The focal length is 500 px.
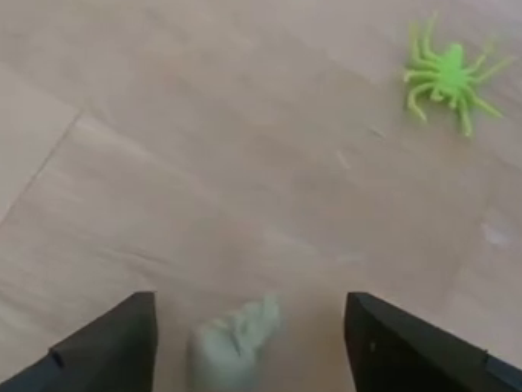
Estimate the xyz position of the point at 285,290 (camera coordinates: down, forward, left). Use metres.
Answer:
(0.022, 0.118, -0.005)

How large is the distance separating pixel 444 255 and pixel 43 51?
0.369 feet

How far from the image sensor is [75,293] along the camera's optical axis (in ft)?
0.349

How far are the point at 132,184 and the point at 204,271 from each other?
0.088 ft

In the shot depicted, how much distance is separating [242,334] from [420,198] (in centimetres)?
5.8

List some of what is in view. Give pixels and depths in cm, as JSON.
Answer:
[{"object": "pale tan trinket", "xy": [233, 350], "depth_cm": 11.1}, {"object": "green spider", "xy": [451, 75], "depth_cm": 14.5}]

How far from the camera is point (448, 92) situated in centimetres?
14.3

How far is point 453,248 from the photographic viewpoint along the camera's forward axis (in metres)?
0.131

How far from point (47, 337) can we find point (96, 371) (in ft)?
0.144

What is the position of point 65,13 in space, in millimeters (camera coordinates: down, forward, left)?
(-47, 125, 50)

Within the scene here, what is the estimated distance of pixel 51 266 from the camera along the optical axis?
0.107 meters

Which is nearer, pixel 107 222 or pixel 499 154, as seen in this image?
pixel 107 222

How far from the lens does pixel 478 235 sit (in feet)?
0.438

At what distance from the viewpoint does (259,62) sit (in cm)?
13.4

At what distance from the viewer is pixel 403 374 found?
81 mm

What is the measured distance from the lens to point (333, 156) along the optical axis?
131 millimetres

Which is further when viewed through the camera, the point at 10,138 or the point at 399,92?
the point at 399,92

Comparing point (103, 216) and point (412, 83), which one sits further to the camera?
point (412, 83)
